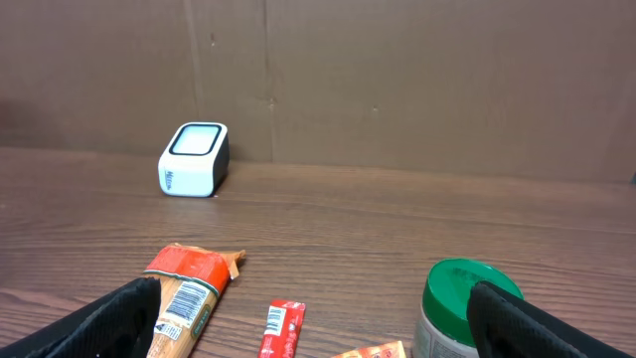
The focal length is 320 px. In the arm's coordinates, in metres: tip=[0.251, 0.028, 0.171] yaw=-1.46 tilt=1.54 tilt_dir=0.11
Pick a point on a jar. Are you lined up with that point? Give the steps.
Jar: pixel (442, 341)
Going straight down, the gripper lands: below the picture
Error right in the picture ~ 0.091 m
Error up in the picture ~ 0.081 m
Picture right, in the arm's axes = (cos(yaw), sin(yaw)) = (cos(-1.46), sin(-1.46)) = (0.111, -0.994)
Picture up, in the arm's axes = (-sin(yaw), cos(yaw)) = (0.994, 0.111)
Move = error right * picture right + error up * picture up = 0.091 * (0.111, -0.994) + 0.081 * (0.994, 0.111) = (0.091, -0.081) m
New position = tip + move = (0.251, 0.028) + (0.091, -0.081) = (0.342, -0.053) m
Distance to move = sqrt(0.091**2 + (-0.081)**2) = 0.122 m
Lined up (within 0.02 m)? 0.122 >= 0.02, so no
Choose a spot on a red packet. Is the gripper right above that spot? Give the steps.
Red packet: pixel (285, 314)
Going straight down, the gripper lands: below the picture
Error right in the picture ~ -0.026 m
Error up in the picture ~ 0.143 m
Picture right, in the arm's axes = (cos(yaw), sin(yaw)) = (cos(-1.46), sin(-1.46)) = (0.111, -0.994)
Picture up, in the arm's axes = (-sin(yaw), cos(yaw)) = (0.994, 0.111)
Move = error right * picture right + error up * picture up = -0.026 * (0.111, -0.994) + 0.143 * (0.994, 0.111) = (0.139, 0.042) m
New position = tip + move = (0.251, 0.028) + (0.139, 0.042) = (0.390, 0.070) m
Distance to move = sqrt(0.139**2 + 0.042**2) = 0.145 m
Lined up (within 0.02 m)? 0.145 >= 0.02, so no
